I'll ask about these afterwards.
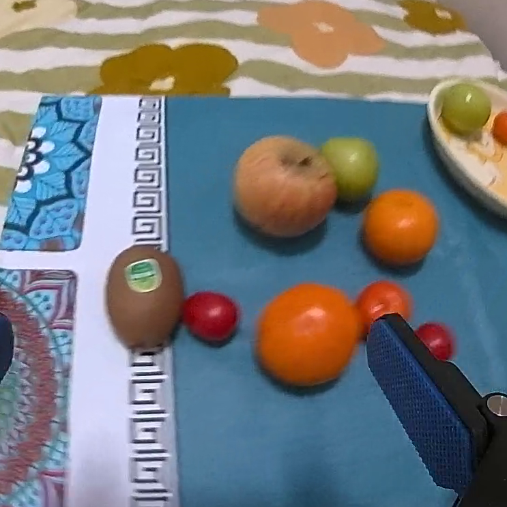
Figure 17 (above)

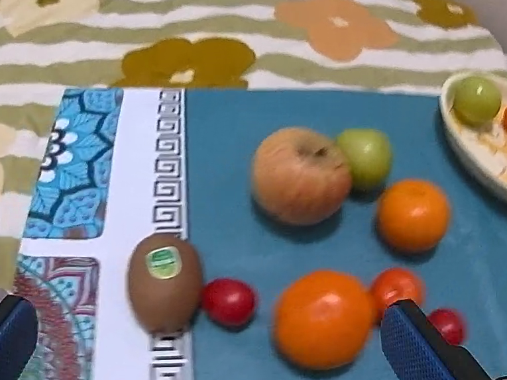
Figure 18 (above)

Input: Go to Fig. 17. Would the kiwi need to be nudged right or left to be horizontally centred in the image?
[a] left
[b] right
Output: [b] right
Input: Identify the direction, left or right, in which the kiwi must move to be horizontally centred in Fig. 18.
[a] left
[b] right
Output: [b] right
